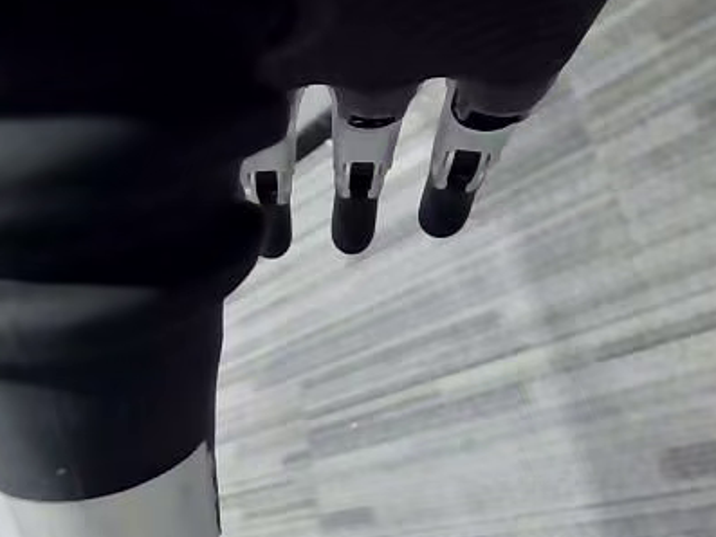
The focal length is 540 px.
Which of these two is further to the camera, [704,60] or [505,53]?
[704,60]

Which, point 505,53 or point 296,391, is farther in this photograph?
point 296,391

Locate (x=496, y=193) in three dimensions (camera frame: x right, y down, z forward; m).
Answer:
(0.195, -0.103, 0.845)

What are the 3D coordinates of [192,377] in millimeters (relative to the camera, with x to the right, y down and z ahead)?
(-18, 12, 58)

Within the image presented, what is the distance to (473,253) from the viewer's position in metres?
0.824

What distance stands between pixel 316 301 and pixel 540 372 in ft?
1.329

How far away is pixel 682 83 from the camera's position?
765 millimetres

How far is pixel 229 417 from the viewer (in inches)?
38.08

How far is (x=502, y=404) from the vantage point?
2.299ft

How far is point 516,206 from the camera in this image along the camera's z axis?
0.817 meters

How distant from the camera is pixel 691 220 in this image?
0.686m

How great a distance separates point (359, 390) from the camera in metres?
0.831

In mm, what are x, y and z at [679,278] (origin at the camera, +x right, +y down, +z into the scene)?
(350, 16, 665)

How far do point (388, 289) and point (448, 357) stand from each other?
16.4cm

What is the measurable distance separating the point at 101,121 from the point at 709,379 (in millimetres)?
692

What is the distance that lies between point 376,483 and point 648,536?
32.2 centimetres

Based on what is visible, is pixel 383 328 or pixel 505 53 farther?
pixel 383 328

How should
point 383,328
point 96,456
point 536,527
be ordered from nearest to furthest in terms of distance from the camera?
point 96,456 < point 536,527 < point 383,328

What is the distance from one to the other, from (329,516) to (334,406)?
16.8cm

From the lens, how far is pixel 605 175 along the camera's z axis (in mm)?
764

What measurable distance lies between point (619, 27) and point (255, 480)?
853 millimetres

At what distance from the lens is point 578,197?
772 millimetres

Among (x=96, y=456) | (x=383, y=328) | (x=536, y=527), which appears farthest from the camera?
(x=383, y=328)
